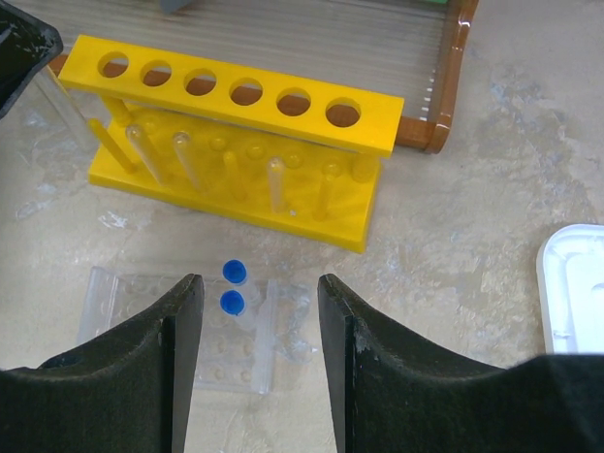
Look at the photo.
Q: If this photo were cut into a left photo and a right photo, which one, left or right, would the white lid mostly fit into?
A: Right
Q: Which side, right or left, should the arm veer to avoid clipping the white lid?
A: Left
